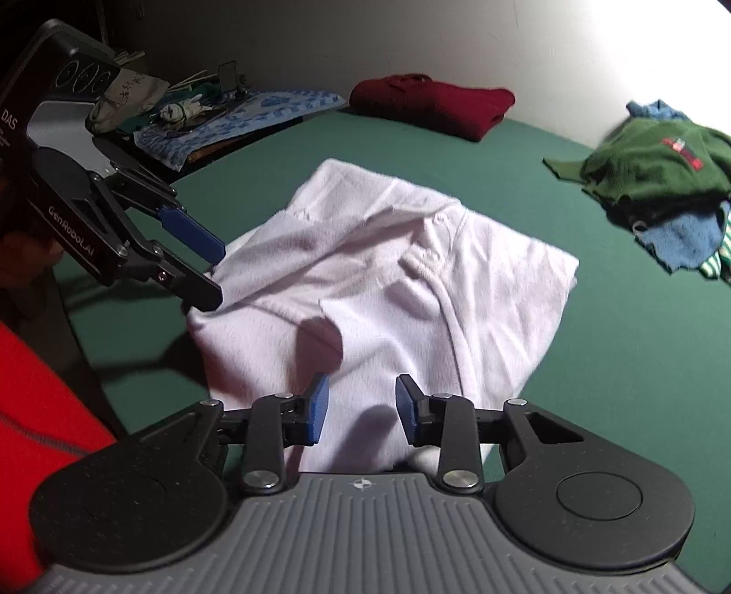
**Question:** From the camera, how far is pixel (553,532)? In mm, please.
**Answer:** about 38 millimeters

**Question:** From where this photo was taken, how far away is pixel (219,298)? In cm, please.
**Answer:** about 19.6 centimeters

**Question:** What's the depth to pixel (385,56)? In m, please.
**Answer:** about 0.678 meters

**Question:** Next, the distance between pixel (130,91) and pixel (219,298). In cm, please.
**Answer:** about 117.8 centimeters

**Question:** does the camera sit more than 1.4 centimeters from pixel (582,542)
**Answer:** yep

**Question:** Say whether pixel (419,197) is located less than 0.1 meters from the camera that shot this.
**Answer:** nope

